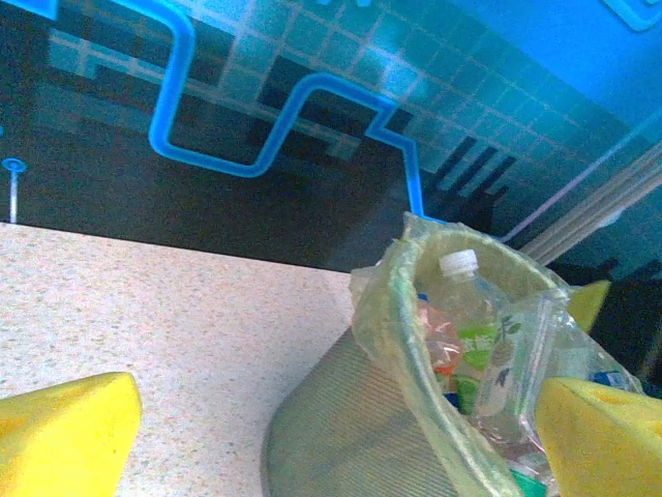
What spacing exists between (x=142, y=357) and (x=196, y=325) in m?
0.072

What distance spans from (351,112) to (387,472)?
1.140 feet

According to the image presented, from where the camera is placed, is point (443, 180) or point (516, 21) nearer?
point (516, 21)

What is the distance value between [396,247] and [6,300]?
1.271 ft

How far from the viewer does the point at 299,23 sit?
0.358m

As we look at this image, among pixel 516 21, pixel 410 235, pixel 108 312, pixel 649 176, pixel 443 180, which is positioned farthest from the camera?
pixel 649 176

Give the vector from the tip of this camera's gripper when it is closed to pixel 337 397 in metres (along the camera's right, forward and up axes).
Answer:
(0.004, 0.212, -0.079)

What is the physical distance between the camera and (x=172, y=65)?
360 millimetres

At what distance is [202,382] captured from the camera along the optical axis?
0.443 meters

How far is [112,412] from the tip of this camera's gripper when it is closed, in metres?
0.048

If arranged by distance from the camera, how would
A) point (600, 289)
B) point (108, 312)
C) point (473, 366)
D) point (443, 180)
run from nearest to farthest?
1. point (600, 289)
2. point (473, 366)
3. point (108, 312)
4. point (443, 180)

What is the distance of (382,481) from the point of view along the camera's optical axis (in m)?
0.259

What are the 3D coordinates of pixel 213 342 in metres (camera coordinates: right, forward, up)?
(-0.140, 0.482, -0.113)

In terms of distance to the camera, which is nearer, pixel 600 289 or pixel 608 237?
pixel 600 289

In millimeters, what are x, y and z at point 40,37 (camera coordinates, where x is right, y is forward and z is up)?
(-233, 320, 168)

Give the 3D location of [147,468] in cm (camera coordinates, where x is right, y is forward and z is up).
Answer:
(-16.9, 36.8, -20.4)

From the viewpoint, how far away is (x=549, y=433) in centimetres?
8.7

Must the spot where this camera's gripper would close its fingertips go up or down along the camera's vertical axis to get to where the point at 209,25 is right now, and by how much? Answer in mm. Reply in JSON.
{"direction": "up", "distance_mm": 225}

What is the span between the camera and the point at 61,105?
0.363 metres

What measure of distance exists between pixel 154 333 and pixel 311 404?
0.215m

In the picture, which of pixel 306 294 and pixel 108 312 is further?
pixel 306 294

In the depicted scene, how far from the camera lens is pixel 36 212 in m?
0.445

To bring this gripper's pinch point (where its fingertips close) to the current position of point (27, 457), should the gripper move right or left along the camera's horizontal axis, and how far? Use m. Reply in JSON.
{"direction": "left", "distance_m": 0.049}

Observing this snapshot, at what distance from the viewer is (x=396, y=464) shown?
246 millimetres

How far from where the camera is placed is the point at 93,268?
18.17 inches

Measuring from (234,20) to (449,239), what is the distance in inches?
10.43

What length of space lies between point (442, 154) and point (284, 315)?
0.989 feet
